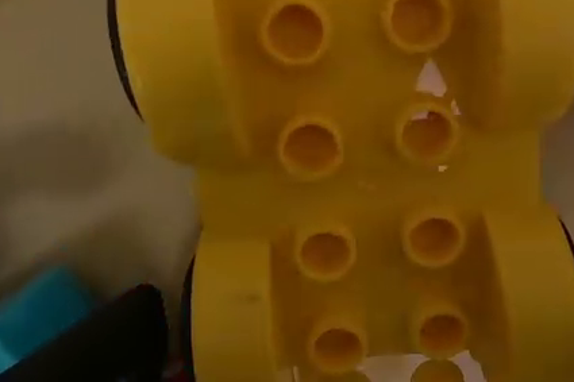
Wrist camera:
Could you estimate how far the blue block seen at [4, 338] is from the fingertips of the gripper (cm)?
5.8cm
